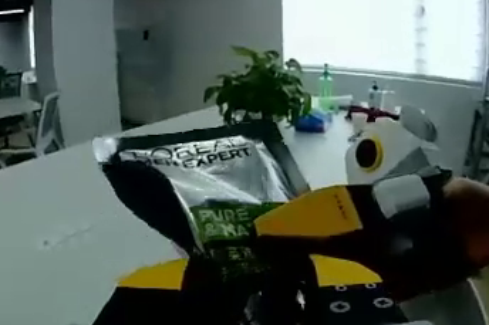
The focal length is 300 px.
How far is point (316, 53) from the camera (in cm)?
252.2
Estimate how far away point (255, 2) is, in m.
2.679
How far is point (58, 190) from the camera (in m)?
0.732
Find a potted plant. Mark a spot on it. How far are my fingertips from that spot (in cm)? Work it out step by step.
Where the fingertips would meet: at (238, 237), depth: about 12.4 cm
Potted plant: at (265, 90), depth: about 104.6 cm
Ahead = object depth - fingertip depth = 104.6 - 12.4 = 92.2 cm
Right of the fingertips: about 7.4 cm
Down from the fingertips: about -16.0 cm
Total distance = sqrt(ahead^2 + right^2 + down^2) = sqrt(92.2^2 + 7.4^2 + (-16.0)^2) = 93.9 cm
